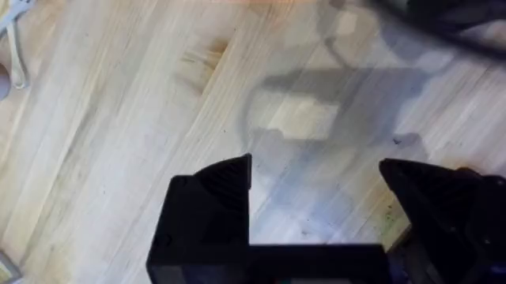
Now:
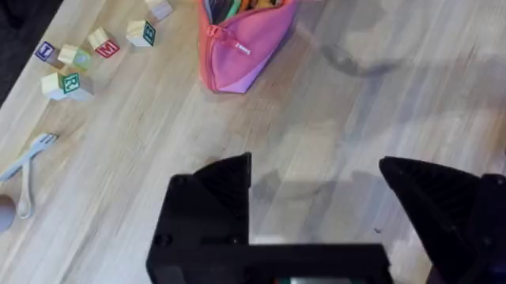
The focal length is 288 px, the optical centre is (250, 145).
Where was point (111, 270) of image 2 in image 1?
[113, 149]
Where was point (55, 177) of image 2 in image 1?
[46, 46]
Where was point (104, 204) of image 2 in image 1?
[102, 82]
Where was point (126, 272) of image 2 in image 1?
[128, 152]
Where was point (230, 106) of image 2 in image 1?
out of view
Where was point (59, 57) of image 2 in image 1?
out of view
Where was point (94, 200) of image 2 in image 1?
[90, 76]
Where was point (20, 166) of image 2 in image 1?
[5, 27]
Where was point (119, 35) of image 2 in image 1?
out of view
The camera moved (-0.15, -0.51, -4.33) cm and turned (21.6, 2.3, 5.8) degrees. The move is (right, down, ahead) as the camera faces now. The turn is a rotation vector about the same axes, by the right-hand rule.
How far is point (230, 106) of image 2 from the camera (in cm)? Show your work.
Same point in image 1: out of view, so can't triangulate
Depth by eye ~ 42.0 cm
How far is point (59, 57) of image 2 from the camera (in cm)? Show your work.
Same point in image 1: out of view, so can't triangulate
Depth by eye ~ 46.3 cm
